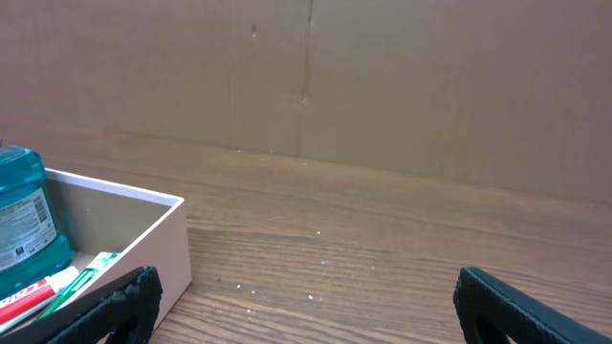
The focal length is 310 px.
Gripper needs to face the red-and-white tube at 32,297. What's the shift across and up/down? A rough figure will do.
24 centimeters to the left / 14 centimeters down

How deep is the box at 116,218 relative to the fingertips, in the gripper's pointing direction? A rough figure will do.
approx. 19 centimeters

how far do I still have to push forward to be even with the red-and-white tube at 32,297
A rough figure will do.
approx. 12 centimeters

How far is the blue mouthwash bottle at 34,248 from the end of the gripper fingers? A rough figure will do.
approx. 31 centimeters

What is the lateral distance, with direction, from the gripper tips to the box at 116,218? A rough figure will do.
19 centimeters to the left

